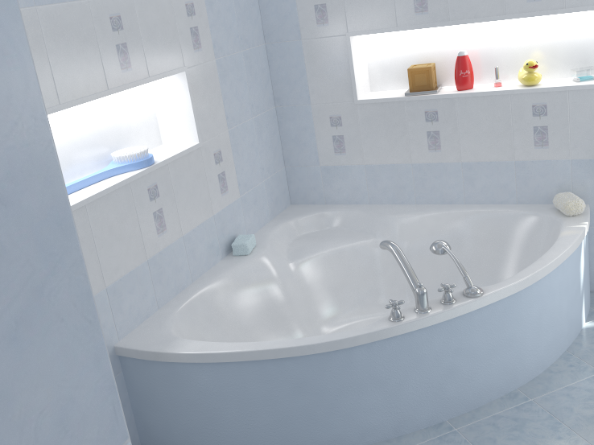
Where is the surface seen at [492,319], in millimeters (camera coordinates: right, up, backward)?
(725, -357, -2639)

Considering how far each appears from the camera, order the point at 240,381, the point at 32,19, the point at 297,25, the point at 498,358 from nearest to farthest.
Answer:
the point at 32,19 → the point at 240,381 → the point at 498,358 → the point at 297,25

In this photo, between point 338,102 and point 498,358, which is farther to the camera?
point 338,102

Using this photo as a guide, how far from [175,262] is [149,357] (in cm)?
52

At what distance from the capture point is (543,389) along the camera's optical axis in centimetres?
275

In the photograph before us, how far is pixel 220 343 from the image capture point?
8.39ft

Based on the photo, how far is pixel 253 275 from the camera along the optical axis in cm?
324

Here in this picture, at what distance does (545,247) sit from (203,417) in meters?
1.69

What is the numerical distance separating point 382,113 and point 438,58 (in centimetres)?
39

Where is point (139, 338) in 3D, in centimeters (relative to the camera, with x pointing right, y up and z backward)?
(-58, -43, -269)

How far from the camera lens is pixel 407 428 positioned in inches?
103

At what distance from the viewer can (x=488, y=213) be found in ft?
11.2

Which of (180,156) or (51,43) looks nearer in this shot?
(51,43)

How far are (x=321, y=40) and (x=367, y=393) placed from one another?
1.82 metres

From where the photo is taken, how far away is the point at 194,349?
2.54 meters

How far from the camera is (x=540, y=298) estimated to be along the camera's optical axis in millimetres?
2766

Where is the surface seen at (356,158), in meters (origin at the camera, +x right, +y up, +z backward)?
(0.31, 0.33, -3.70)

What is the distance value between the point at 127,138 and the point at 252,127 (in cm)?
75

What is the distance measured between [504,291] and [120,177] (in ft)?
4.93

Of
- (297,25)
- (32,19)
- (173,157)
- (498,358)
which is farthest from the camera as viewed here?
(297,25)

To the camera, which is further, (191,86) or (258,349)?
(191,86)

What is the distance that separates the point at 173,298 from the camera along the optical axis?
2993mm

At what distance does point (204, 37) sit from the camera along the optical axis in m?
3.17
